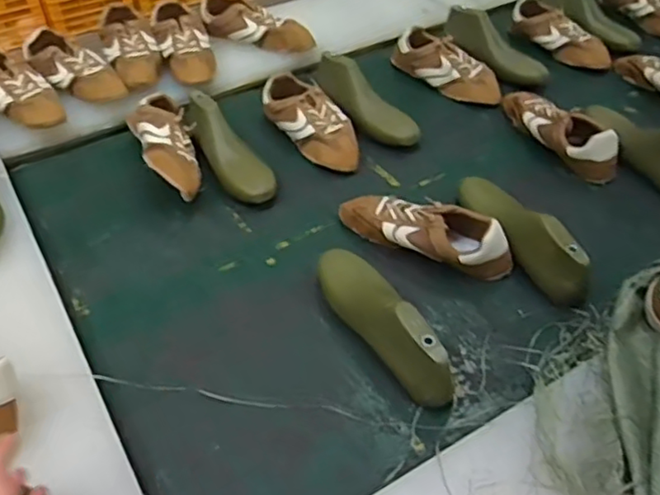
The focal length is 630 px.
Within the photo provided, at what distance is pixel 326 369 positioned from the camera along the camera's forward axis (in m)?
0.81

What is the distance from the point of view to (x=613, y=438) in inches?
26.44

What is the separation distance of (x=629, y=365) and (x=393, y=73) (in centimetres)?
81.4

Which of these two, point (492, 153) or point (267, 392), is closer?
point (267, 392)

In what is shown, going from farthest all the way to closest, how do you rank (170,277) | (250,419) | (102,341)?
(170,277) → (102,341) → (250,419)

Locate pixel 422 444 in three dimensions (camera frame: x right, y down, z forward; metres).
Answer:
(0.109, 0.230, 0.738)

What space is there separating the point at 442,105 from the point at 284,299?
2.080 ft

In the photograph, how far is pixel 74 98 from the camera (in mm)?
1169

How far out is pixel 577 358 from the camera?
785 millimetres

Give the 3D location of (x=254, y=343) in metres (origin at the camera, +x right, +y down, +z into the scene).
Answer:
(-0.101, 0.129, 0.844)

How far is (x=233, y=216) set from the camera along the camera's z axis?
3.374 ft

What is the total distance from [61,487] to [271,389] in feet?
0.85

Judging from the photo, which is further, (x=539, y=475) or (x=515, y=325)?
(x=515, y=325)

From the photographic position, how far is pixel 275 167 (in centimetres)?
112.4

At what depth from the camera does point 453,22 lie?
1376 mm

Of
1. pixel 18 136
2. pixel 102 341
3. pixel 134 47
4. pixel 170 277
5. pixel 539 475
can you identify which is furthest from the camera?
pixel 134 47

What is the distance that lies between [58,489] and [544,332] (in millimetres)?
628

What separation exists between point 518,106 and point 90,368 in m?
0.88

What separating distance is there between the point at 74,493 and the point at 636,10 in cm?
155.6

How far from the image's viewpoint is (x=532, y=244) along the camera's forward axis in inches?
35.32

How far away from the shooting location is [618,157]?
108.2 centimetres

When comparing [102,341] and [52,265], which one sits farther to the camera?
[52,265]

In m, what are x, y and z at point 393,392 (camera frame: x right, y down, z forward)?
(0.079, 0.180, 0.784)
